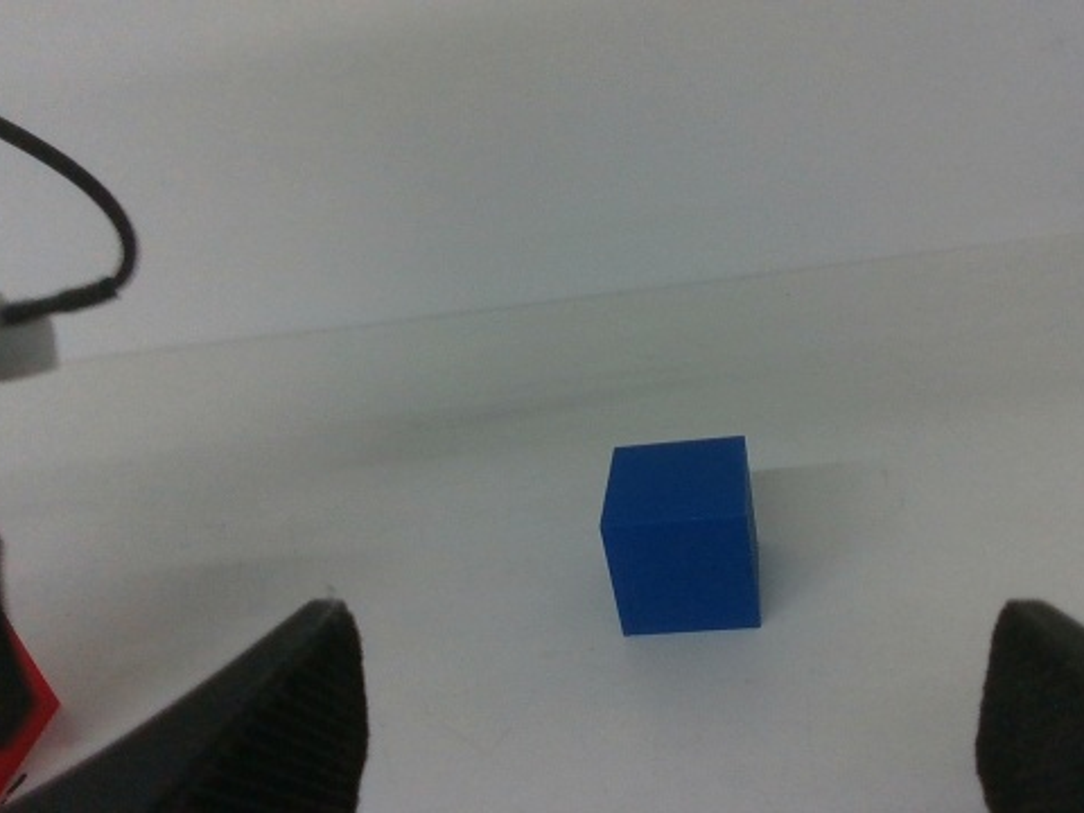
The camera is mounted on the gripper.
Prompt: Looking at the picture, what's the actual width of the blue cube at x=683, y=536? (in cm) Number only.
Response: 5.0

Prompt: In this picture, how far from the camera is the blue cube at x=683, y=536? (in cm) Number only.
Response: 33.4

